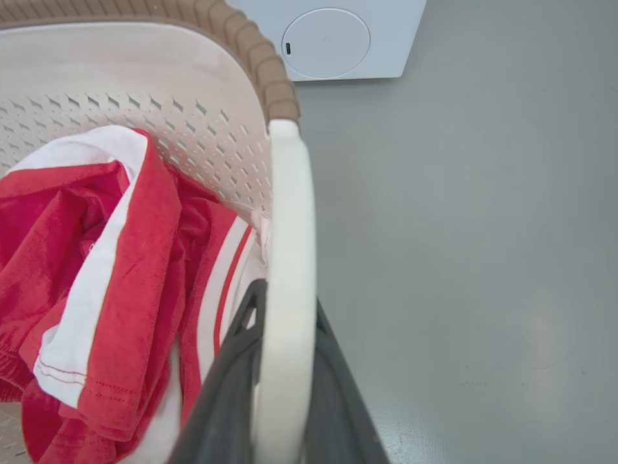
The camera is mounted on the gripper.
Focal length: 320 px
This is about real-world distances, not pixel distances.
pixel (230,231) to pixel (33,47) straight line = 12.5 cm.
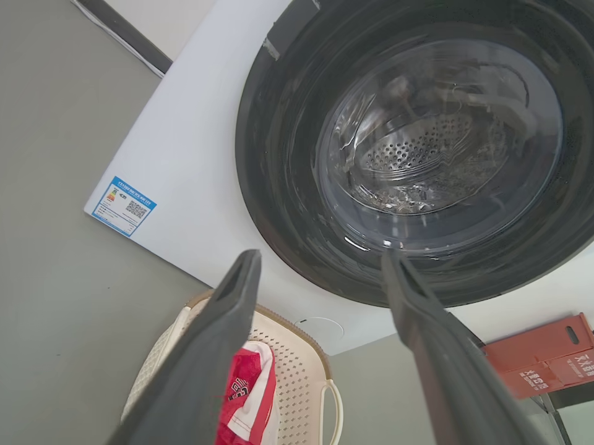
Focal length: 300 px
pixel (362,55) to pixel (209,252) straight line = 40.3 cm.
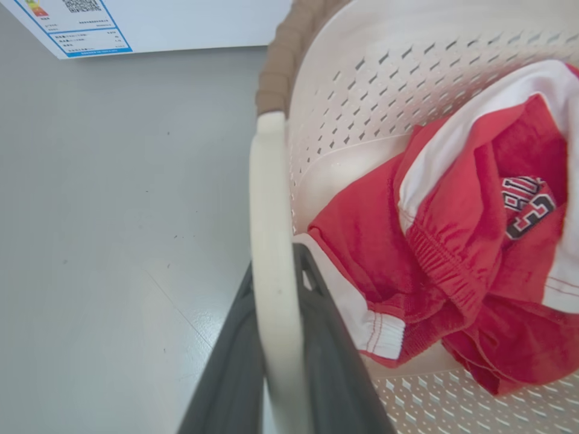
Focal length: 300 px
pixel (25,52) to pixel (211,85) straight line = 20.7 cm.
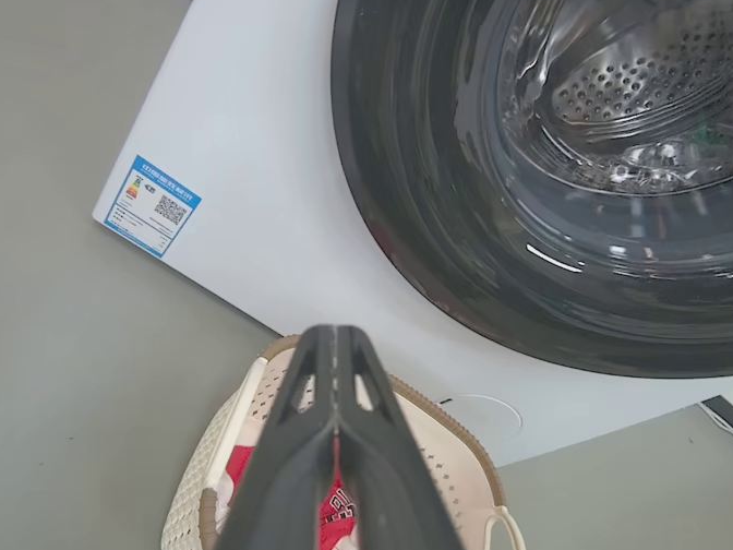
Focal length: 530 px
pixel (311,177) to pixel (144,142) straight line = 15.6 cm.
